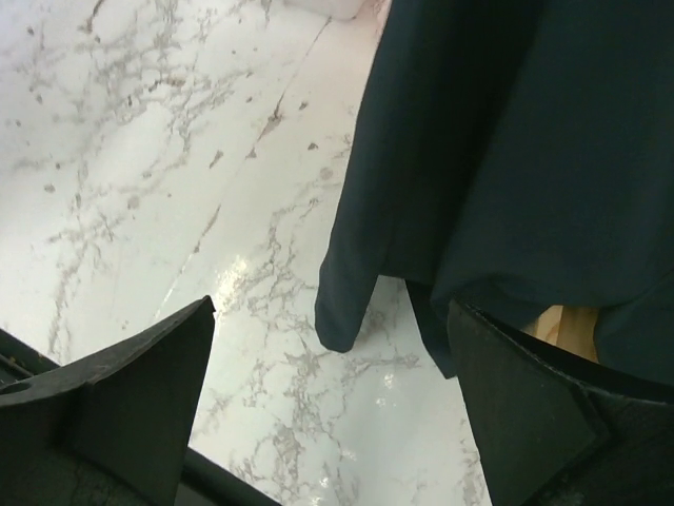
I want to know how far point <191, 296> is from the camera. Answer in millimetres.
roughly 389 mm
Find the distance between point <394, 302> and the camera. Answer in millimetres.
roughly 376 mm
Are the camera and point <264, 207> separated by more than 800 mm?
no
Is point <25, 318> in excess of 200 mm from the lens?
yes
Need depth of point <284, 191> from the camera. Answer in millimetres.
roughly 402 mm
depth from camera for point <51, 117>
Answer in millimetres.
roughly 434 mm
